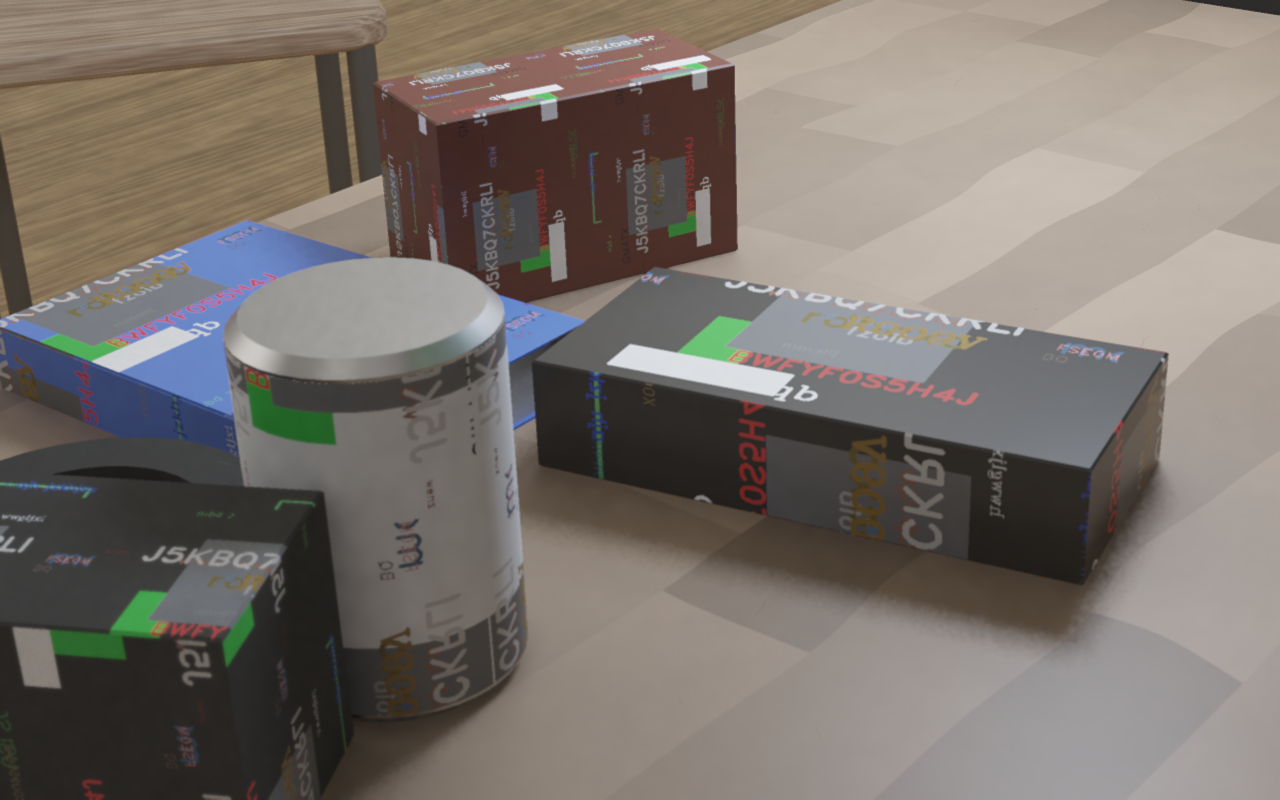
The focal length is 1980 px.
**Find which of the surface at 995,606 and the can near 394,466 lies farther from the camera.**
The surface at 995,606

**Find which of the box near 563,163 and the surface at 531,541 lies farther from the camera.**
The box near 563,163

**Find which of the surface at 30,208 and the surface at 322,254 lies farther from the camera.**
The surface at 30,208

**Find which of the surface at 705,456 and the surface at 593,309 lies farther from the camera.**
The surface at 593,309

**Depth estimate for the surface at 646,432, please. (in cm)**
64.4 centimetres

